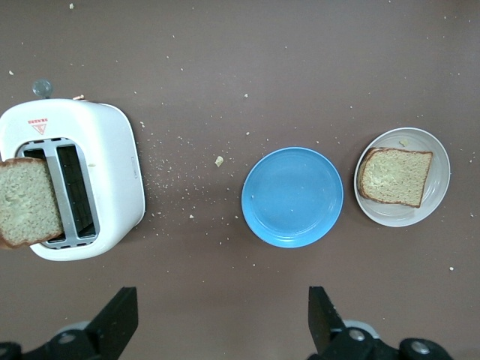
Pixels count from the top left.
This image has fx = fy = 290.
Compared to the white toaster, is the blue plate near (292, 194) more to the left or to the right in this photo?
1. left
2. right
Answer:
2
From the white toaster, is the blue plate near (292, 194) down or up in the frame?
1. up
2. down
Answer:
2
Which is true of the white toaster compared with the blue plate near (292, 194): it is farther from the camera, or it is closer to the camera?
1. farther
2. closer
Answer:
2
